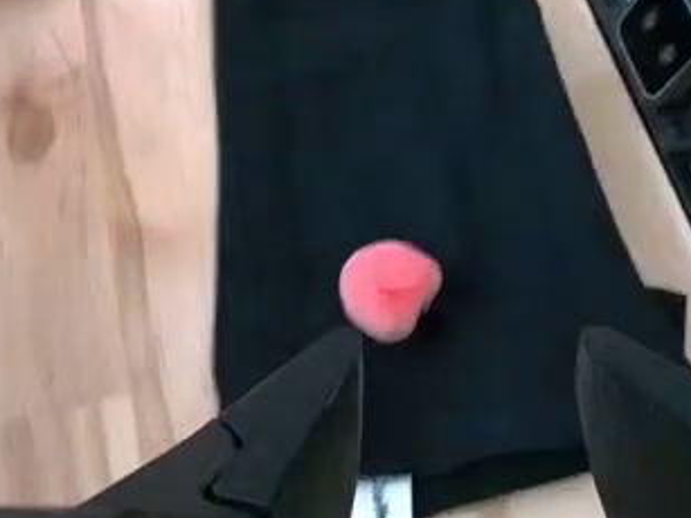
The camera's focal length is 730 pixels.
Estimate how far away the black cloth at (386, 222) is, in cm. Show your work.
Real size ≈ 14.6 cm
Endpoints: (219, 229), (608, 213)
Size in the image = √((608 − 219)² + (229 − 213)²) = 389 px
Depth = focal length × real size / size in the image = 730 × 14.6 / 389 = 27.4 cm
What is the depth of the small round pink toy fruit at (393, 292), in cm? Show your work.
Real size ≈ 3.1 cm
Endpoints: (346, 261), (421, 311)
Size in the image = √((421 − 346)² + (311 − 261)²) = 90 px
Depth = focal length × real size / size in the image = 730 × 3.1 / 90 = 25.1 cm
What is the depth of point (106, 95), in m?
0.287
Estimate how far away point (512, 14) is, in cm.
31.8
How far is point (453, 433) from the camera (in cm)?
24.4
